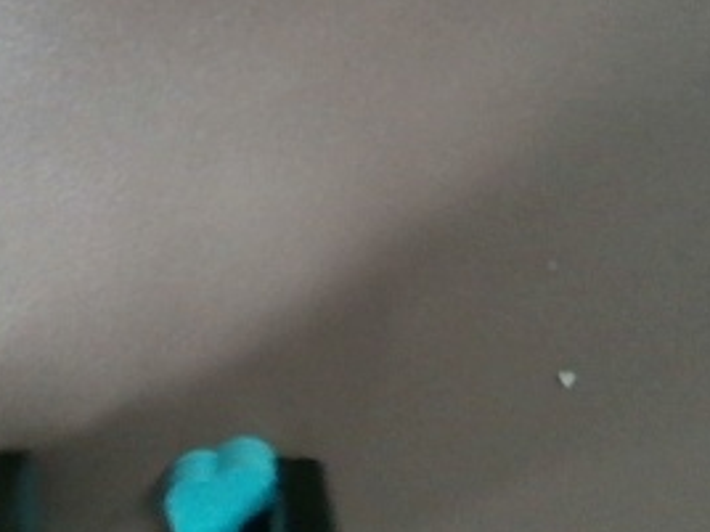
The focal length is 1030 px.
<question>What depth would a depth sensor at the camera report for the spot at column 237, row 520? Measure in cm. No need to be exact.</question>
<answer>About 15 centimetres</answer>
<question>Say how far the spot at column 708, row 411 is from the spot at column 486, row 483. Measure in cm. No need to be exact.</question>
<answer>About 3 centimetres</answer>
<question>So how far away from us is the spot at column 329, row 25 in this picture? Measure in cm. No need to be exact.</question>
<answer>About 14 centimetres</answer>
